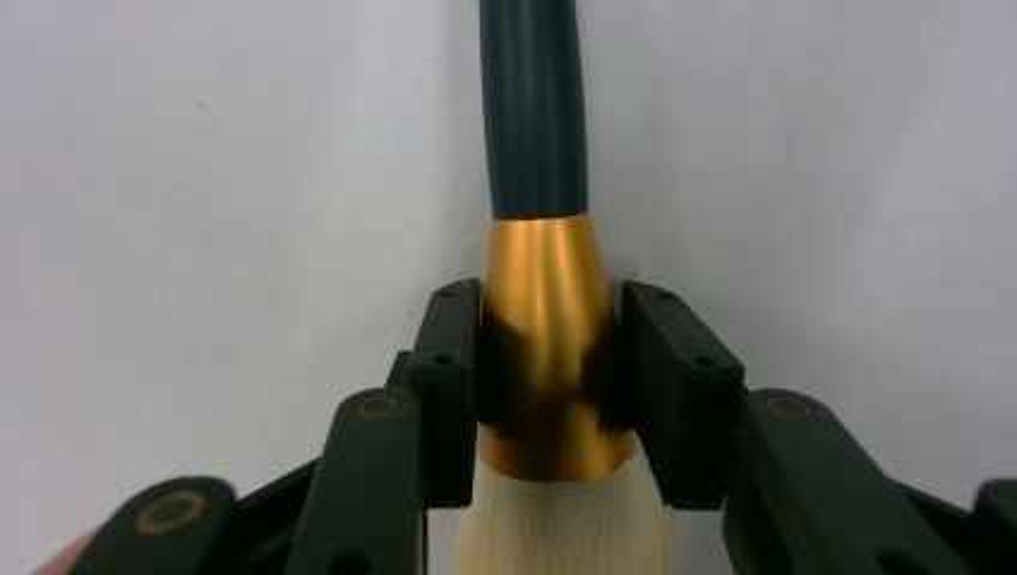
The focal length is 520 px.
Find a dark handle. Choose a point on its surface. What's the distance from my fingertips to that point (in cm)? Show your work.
Where the fingertips would meet: at (555, 317), depth: about 11.2 cm
Dark handle: at (536, 109), depth: about 7.6 cm
Ahead = object depth - fingertip depth = 7.6 - 11.2 = -3.6 cm
Right of the fingertips: about -0.6 cm
Down from the fingertips: about -3.3 cm
Straight-line distance = sqrt(ahead^2 + right^2 + down^2) = sqrt((-3.6)^2 + (-0.6)^2 + (-3.3)^2) = 4.9 cm
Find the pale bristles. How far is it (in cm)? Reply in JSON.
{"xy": [564, 518], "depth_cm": 7.8}
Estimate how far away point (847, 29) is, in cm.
9.0
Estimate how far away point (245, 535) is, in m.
0.058
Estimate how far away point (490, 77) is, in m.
0.080
